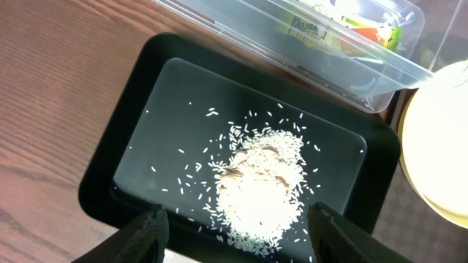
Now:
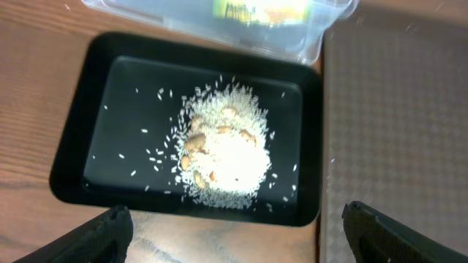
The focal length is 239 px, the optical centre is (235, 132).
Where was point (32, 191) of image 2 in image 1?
[48, 186]
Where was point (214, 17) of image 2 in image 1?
[274, 31]
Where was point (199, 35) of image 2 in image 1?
[252, 49]
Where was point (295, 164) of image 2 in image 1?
hidden
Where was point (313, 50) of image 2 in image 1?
[384, 95]
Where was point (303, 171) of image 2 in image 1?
hidden
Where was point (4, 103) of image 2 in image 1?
[34, 87]
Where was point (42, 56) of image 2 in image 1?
[78, 41]
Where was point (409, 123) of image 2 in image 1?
out of view
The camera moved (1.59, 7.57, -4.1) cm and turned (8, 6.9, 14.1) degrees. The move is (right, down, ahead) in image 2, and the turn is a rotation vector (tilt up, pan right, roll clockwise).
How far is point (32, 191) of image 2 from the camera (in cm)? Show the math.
In image 1: (48, 186)
Lens distortion: small
With the camera's turn undone = (48, 186) rotated by (-8, -6.9, -14.1) degrees = (10, 287)
Parallax in y = 287 - 191 = 96 px
Pixels from centre = 287 - 132 = 155 px
Depth = (focal length * move down - pixels from centre * move ahead) / parallax = (239 * 7.57 - 155 * (-4.1)) / 96 = (1809.23 - (-635.5)) / 96 = 2444.73 / 96 = 25.5 cm
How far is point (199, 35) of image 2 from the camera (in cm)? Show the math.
In image 1: (252, 49)
Lens distortion: small
With the camera's turn undone = (252, 49) rotated by (-8, -6.9, -14.1) degrees = (207, 86)
Parallax in y = 86 - 35 = 51 px
Pixels from centre = 86 - 132 = -46 px
Depth = (focal length * move down - pixels from centre * move ahead) / parallax = (239 * 7.57 - (-46) * (-4.1)) / 51 = (1809.23 - 188.6) / 51 = 1620.63 / 51 = 31.8 cm
